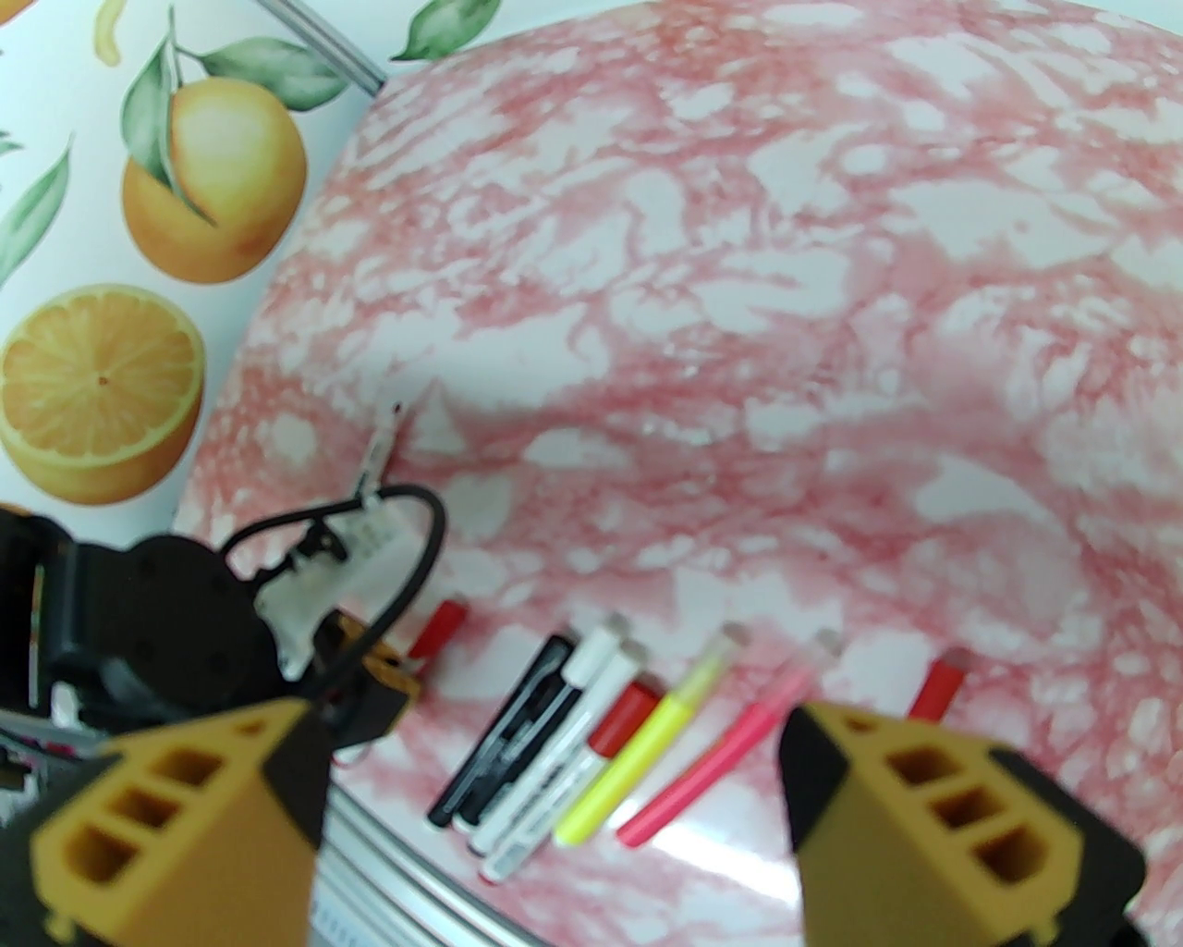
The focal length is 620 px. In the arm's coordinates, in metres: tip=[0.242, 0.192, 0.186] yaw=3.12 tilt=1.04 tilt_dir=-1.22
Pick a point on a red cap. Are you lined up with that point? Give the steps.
Red cap: pixel (634, 705)
Going straight down, the gripper lands at: (787, 721)
Error right in the picture ~ -0.066 m
Error up in the picture ~ 0.014 m
Picture right, in the arm's axes = (cos(yaw), sin(yaw)) = (cos(3.12), sin(3.12)) = (-1.000, 0.022)
Picture up, in the arm's axes = (-sin(yaw), cos(yaw)) = (-0.022, -1.000)
Move = error right * picture right + error up * picture up = -0.066 * (-1.000, 0.022) + 0.014 * (-0.022, -1.000) = (0.066, -0.015) m
New position = tip + move = (0.242, 0.192) + (0.066, -0.015) = (0.308, 0.177) m
Length of the move = sqrt(0.066**2 + (-0.015)**2) = 0.068 m
Lined up (within 0.02 m)? 0.068 >= 0.02, so no
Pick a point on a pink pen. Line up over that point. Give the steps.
Pink pen: pixel (790, 682)
Going straight down, the gripper lands at: (787, 721)
Error right in the picture ~ 0.006 m
Error up in the picture ~ 0.017 m
Picture right, in the arm's axes = (cos(yaw), sin(yaw)) = (cos(3.12), sin(3.12)) = (-1.000, 0.022)
Picture up, in the arm's axes = (-sin(yaw), cos(yaw)) = (-0.022, -1.000)
Move = error right * picture right + error up * picture up = 0.006 * (-1.000, 0.022) + 0.017 * (-0.022, -1.000) = (-0.006, -0.017) m
New position = tip + move = (0.242, 0.192) + (-0.006, -0.017) = (0.236, 0.175) m
Length of the move = sqrt((-0.006)**2 + (-0.017)**2) = 0.018 m
Lined up already (within 0.02 m)? 0.018 < 0.02, so yes
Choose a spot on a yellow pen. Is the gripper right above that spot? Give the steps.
Yellow pen: pixel (679, 705)
Going straight down, the gripper lands at: (787, 721)
Error right in the picture ~ -0.045 m
Error up in the picture ~ 0.012 m
Picture right, in the arm's axes = (cos(yaw), sin(yaw)) = (cos(3.12), sin(3.12)) = (-1.000, 0.022)
Picture up, in the arm's axes = (-sin(yaw), cos(yaw)) = (-0.022, -1.000)
Move = error right * picture right + error up * picture up = -0.045 * (-1.000, 0.022) + 0.012 * (-0.022, -1.000) = (0.045, -0.013) m
New position = tip + move = (0.242, 0.192) + (0.045, -0.013) = (0.287, 0.179) m
Length of the move = sqrt(0.045**2 + (-0.013)**2) = 0.047 m
Lined up (within 0.02 m)? 0.047 >= 0.02, so no
